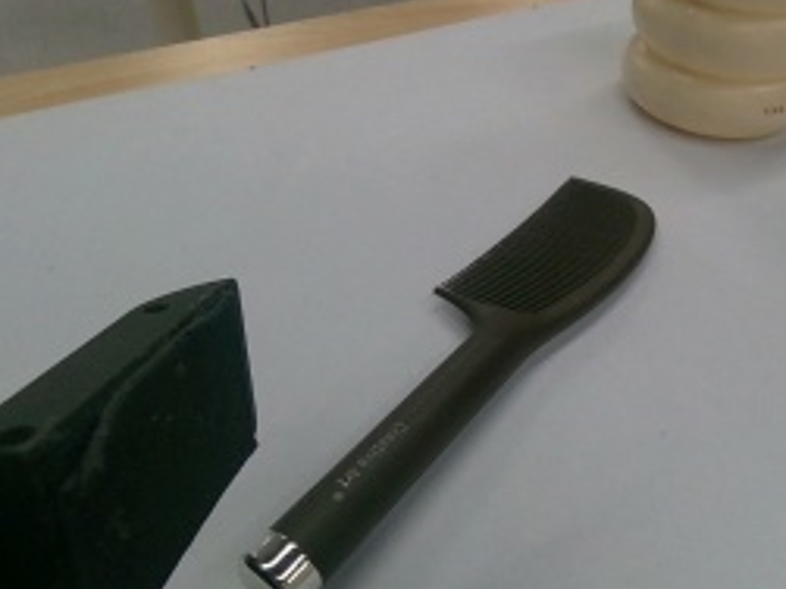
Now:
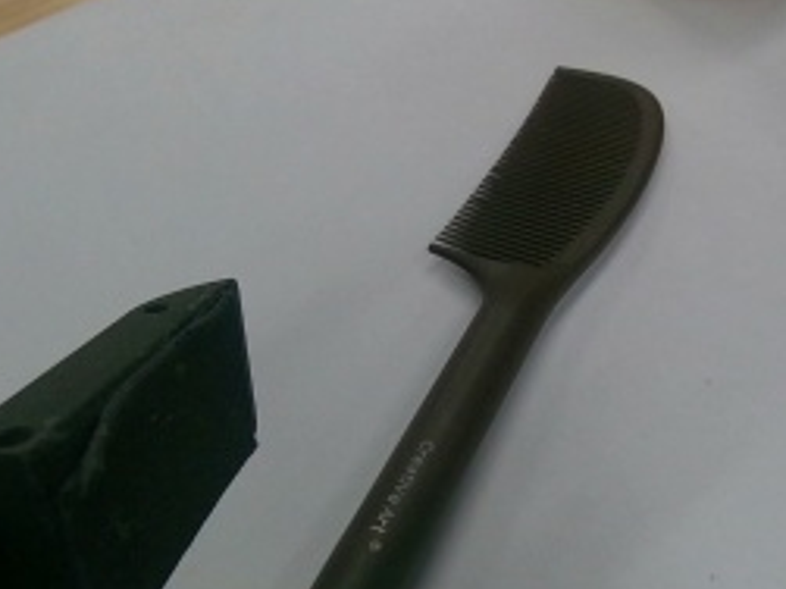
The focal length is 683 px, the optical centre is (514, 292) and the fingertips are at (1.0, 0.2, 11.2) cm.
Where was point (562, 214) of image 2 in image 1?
[553, 280]
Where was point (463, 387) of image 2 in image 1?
[442, 389]
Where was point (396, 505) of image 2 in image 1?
[363, 468]
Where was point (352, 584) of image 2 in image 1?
[311, 523]
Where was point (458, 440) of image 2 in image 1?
[431, 428]
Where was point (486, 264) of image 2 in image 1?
[480, 307]
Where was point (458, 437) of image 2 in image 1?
[431, 426]
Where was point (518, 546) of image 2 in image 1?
[468, 539]
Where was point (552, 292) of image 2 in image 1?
[536, 336]
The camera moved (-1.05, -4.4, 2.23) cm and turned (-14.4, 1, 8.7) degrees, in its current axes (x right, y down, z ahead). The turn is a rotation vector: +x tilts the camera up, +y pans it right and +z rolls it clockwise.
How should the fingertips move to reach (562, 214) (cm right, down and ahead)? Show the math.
Match in image 1: (553, 280)
Lens distortion: small
With the camera's turn undone = (553, 280) rotated by (14.4, -1, -8.7) degrees = (527, 99)
Shift in y = 99 - 214 = -115 px
Pixels from centre = 99 - 292 = -193 px
Depth = (focal length · move down - pixels from centre · move ahead) / shift = (683 · (-4.4) - (-193) · 2.23) / (-115) = (-3005.2 - (-430.39)) / (-115) = -2574.81 / (-115) = 22.4 cm
Right of the camera = (x - centre x) · depth / focal length = (562 - 514) · 22.4 / 683 = 1.6 cm
Down from the camera = (y - centre y) · depth / focal length = (214 - 292) · 22.4 / 683 = -2.6 cm
From the fingertips = (right, down, depth) - fingertips = (1.6, -2.6, 22.4) - (1.0, 0.2, 11.2) = (0.6, -2.8, 11.2) cm
Is that point where the fingertips would close? no
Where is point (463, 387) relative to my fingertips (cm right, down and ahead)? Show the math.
Match in image 1: (442, 389)
Lens distortion: small
With the camera's turn undone = (442, 389) rotated by (14.4, -1, -8.7) degrees = (433, 228)
Shift in y = 228 - 387 = -159 px
Pixels from centre = 228 - 292 = -64 px
Depth = (focal length · move down - pixels from centre · move ahead) / shift = (683 · (-4.4) - (-64) · 2.23) / (-159) = (-3005.2 - (-142.72)) / (-159) = -2862.48 / (-159) = 18.0 cm
Right of the camera = (x - centre x) · depth / focal length = (463 - 514) · 18.0 / 683 = -1.3 cm
Down from the camera = (y - centre y) · depth / focal length = (387 - 292) · 18.0 / 683 = 2.5 cm
From the fingertips = (right, down, depth) - fingertips = (-1.3, 2.5, 18.0) - (1.0, 0.2, 11.2) = (-2.3, 2.3, 6.8) cm
Is that point where the fingertips would close? no
